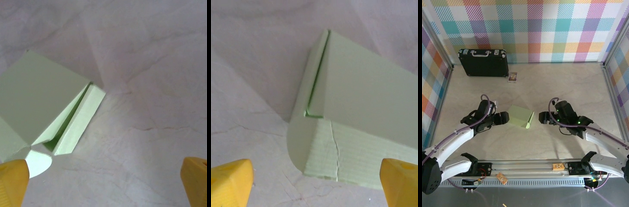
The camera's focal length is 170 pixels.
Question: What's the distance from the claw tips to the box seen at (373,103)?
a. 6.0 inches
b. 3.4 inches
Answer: b.

